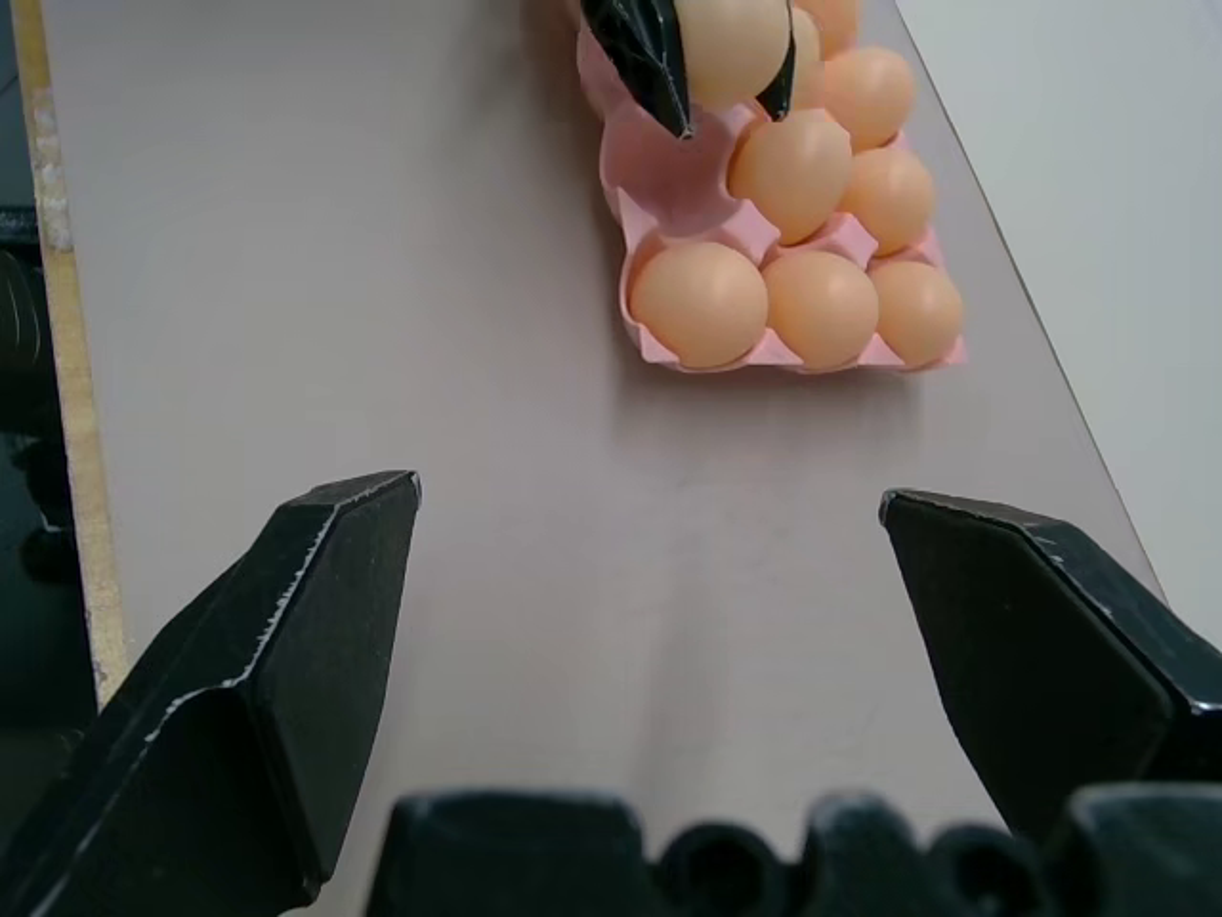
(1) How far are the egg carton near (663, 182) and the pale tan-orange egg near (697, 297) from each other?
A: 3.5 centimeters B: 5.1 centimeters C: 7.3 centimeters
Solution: B
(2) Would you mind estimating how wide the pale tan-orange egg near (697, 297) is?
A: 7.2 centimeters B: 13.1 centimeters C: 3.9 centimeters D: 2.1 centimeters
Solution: C
